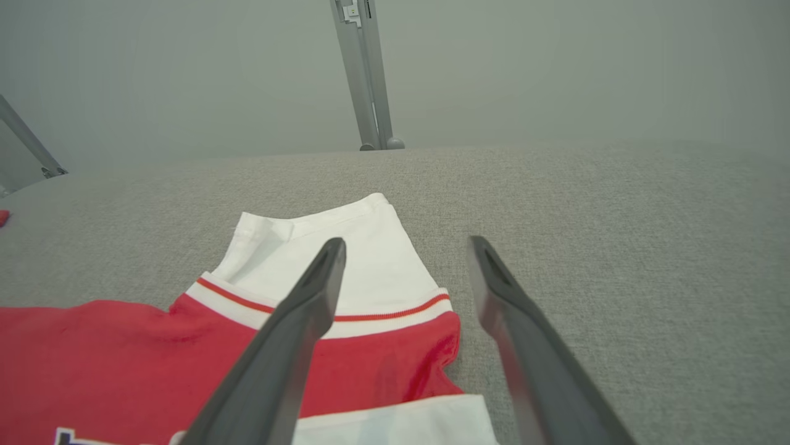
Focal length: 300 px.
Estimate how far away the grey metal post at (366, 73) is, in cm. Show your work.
Real size ≈ 7.0 cm
Endpoints: (347, 78), (383, 70)
Size in the image = sqrt((383 - 347)^2 + (78 - 70)^2) = 37 px
Depth = focal length * real size / size in the image = 300 * 7.0 / 37 = 56.8 cm
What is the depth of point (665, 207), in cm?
22.3
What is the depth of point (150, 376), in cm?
16.0
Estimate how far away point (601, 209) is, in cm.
22.8
